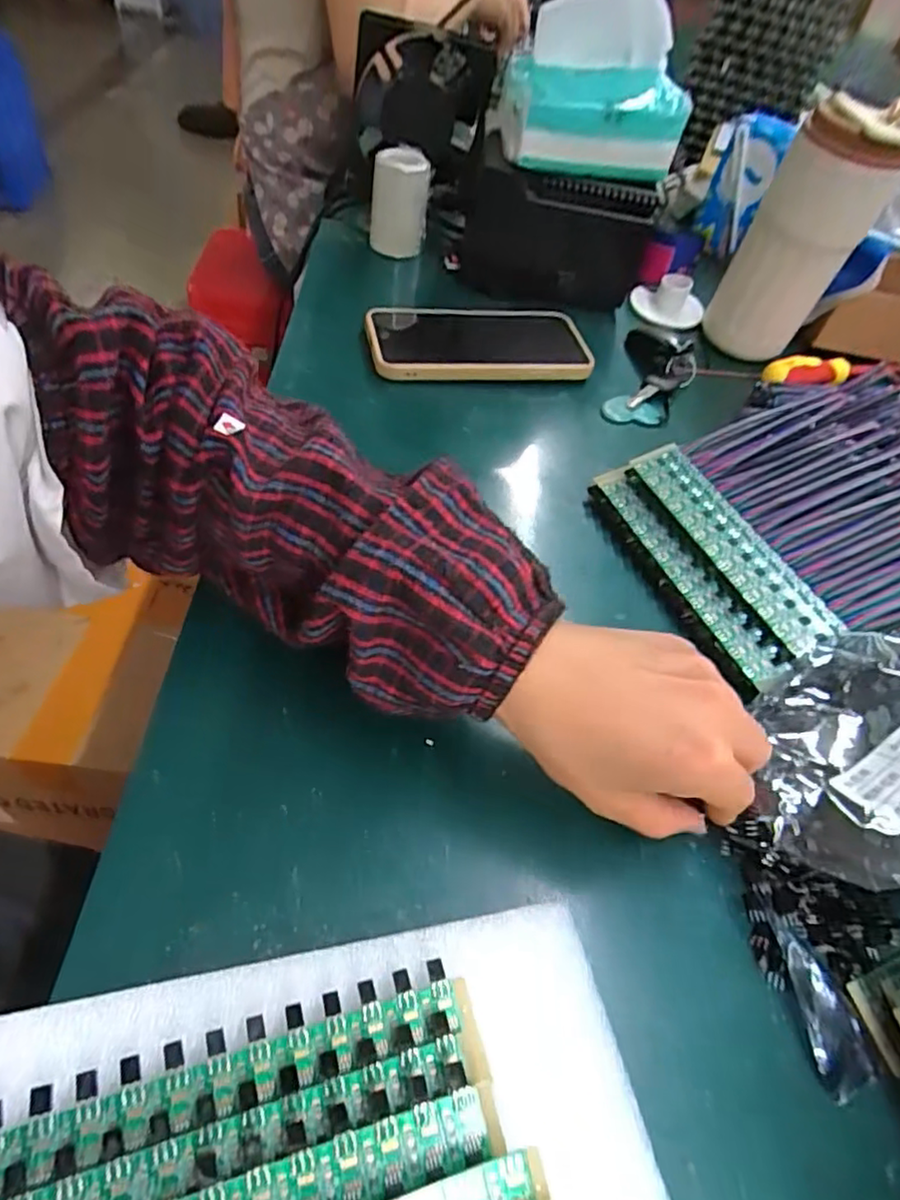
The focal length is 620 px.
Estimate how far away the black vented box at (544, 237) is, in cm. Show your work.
Endpoints: (464, 222), (644, 259)
Actual size ≈ 15.3 cm
Size in the image = sqrt((644 - 464)^2 + (259 - 222)^2) = 184 px
Depth = focal length * actual size / size in the image = 620 * 15.3 / 184 = 51.6 cm
